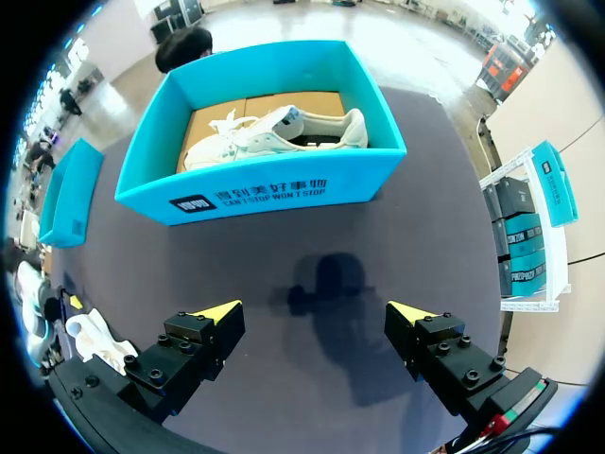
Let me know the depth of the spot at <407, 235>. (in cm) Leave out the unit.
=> 31.2
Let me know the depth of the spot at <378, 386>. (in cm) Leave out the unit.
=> 25.4
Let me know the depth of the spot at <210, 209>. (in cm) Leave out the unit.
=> 26.0
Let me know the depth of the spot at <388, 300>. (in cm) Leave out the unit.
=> 28.8
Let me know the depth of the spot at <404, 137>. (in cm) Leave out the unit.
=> 35.9
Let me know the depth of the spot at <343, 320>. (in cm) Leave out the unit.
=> 27.9
